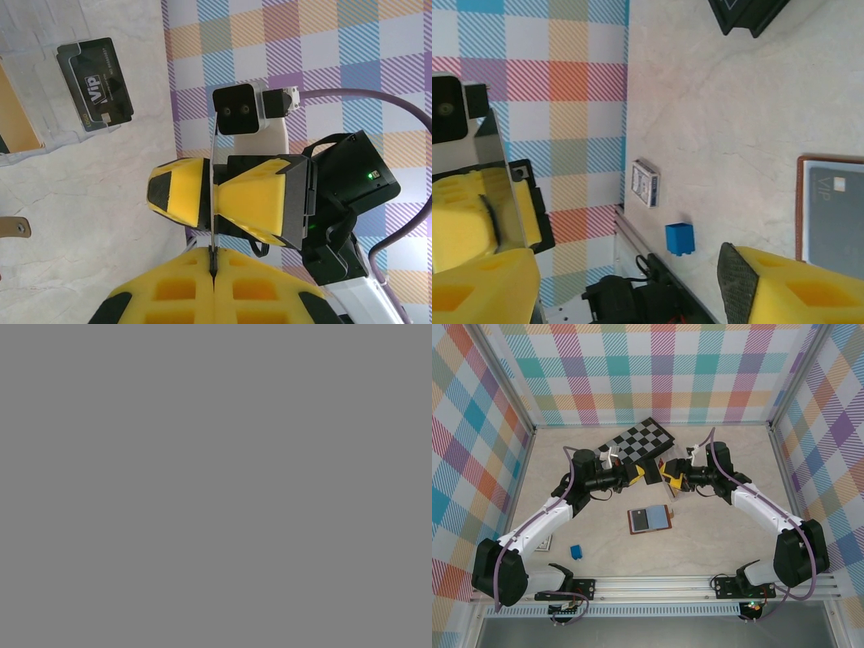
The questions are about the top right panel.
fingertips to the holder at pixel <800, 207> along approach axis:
17 centimetres
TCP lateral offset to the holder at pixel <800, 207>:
right by 16 centimetres
